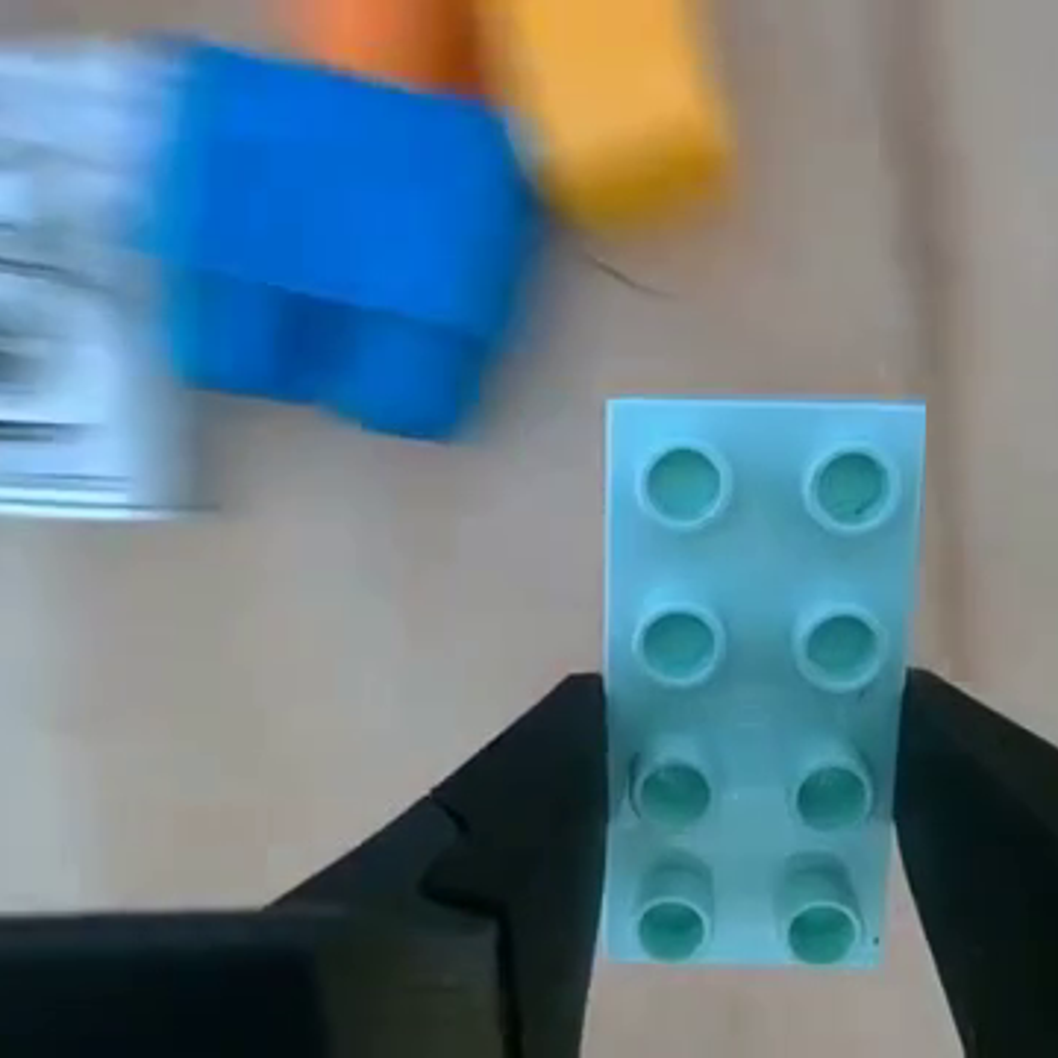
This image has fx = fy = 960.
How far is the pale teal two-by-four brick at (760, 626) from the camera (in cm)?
10.3
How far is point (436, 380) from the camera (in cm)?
16.8
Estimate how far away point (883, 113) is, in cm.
17.9
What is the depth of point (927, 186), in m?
0.179
